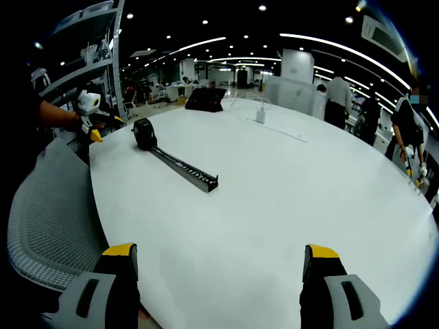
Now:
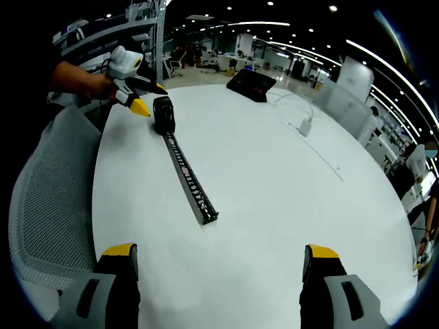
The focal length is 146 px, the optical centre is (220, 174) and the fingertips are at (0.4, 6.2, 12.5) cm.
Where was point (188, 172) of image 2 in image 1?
[181, 164]
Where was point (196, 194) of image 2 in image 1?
[195, 173]
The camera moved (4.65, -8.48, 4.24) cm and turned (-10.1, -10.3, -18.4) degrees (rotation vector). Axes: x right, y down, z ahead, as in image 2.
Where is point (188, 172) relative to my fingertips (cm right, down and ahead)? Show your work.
Match in image 1: (181, 164)
Lens distortion: small
Without the rotation = (181, 164) rotated by (10.1, 10.3, 18.4) degrees = (216, 131)
Shift in y = 131 − 172 = -41 px
Pixels from centre = 131 − 174 = -43 px
Depth = (focal length × move down − pixels from centre × move ahead) / shift = (146 × (-8.48) − (-43) × 4.24) / (-41) = (-1238.08 − (-182.32)) / (-41) = -1055.76 / (-41) = 25.8 cm
Right of the camera ≈ -5.9 cm
Down from the camera ≈ -0.4 cm
Offset = (right, down, depth) − fingertips = (-5.9, -0.4, 25.8) − (0.4, 6.2, 12.5) = (-6.3, -6.6, 13.3) cm
Between the fingers? no
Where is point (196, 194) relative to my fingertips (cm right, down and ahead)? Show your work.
Match in image 1: (195, 173)
Lens distortion: small
Without the rotation = (195, 173) rotated by (10.1, 10.3, 18.4) degrees = (227, 144)
Shift in y = 144 − 194 = -50 px
Pixels from centre = 144 − 174 = -30 px
Depth = (focal length × move down − pixels from centre × move ahead) / shift = (146 × (-8.48) − (-30) × 4.24) / (-50) = (-1238.08 − (-127.2)) / (-50) = -1110.88 / (-50) = 22.2 cm
Right of the camera ≈ -3.8 cm
Down from the camera ≈ 3.1 cm
Offset = (right, down, depth) − fingertips = (-3.8, 3.1, 22.2) − (0.4, 6.2, 12.5) = (-4.2, -3.1, 9.7) cm
Between the fingers? no
